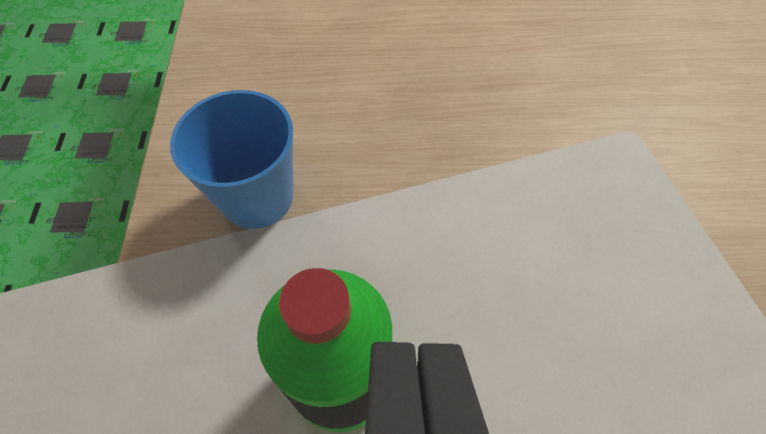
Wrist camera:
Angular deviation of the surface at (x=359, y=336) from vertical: 37°
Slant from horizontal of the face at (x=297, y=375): 53°
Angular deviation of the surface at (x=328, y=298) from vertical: 90°
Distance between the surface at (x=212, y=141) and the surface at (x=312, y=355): 21.4 centimetres
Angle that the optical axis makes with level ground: 60°
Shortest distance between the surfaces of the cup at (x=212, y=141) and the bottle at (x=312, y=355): 8.3 centimetres
